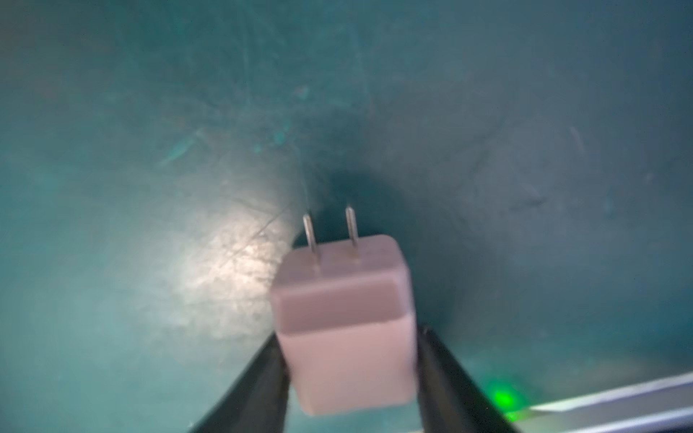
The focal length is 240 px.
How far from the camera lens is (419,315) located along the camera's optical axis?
10.0 centimetres

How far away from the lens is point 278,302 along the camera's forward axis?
2.85 inches

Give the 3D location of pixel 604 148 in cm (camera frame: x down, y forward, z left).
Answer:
(-2.0, 8.4, -9.1)

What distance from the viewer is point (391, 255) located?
0.076m

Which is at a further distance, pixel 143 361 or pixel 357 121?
pixel 143 361

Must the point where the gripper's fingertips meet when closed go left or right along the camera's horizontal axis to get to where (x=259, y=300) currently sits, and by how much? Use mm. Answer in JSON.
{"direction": "left", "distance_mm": 39}

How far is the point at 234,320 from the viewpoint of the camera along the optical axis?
98 mm

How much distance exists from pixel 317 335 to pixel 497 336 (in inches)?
3.24

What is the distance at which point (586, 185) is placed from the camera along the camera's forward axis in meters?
0.088

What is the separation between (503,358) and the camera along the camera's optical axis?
0.108 meters

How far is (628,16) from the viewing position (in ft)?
0.246

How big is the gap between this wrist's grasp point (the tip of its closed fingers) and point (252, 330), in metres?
0.044

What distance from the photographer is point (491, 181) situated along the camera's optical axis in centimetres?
8.6

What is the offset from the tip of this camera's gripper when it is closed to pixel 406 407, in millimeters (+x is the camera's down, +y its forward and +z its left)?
(33, 17, -23)

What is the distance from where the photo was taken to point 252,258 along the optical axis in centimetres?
9.2

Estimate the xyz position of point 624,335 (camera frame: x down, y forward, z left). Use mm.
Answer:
(52, 107, -123)

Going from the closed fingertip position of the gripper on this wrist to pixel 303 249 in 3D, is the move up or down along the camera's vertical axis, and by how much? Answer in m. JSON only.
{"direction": "up", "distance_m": 0.038}

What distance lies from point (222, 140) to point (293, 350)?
0.067 metres

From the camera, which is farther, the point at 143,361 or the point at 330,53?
the point at 143,361

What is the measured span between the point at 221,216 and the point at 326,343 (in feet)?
0.179

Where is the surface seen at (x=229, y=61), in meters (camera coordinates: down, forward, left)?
(-0.043, 0.075, 0.036)

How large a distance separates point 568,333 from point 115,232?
186 millimetres

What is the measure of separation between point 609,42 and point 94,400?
0.233 meters

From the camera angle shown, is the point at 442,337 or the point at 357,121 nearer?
the point at 357,121

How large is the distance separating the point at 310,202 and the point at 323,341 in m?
0.042
